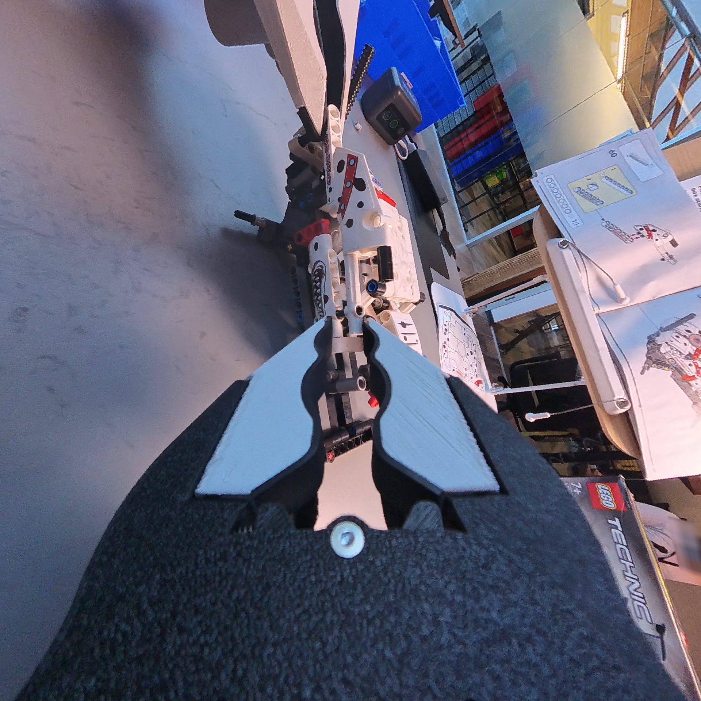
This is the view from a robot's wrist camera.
1. What's the camera depth reading for point [493, 328] in centimeters? No need to be exact.
About 384 cm
2. Give me the range from the camera to point [338, 69]. I need it in centimeters. No need to be exact.
About 15 cm
3. Any idea how far point [334, 556] is from point [515, 2] in centimeters? No need to be exact.
About 628 cm
4. what's the gap in depth from point [269, 102] to point [515, 2]
I need it in centimeters. No need to be exact.
About 355 cm
5. Please estimate how far point [45, 470] lies from point [338, 69]. I need it in centimeters. No need to be exact.
About 21 cm
6. Depth comparison between point [545, 137] and point [334, 556]: which is farther?
Point [545, 137]
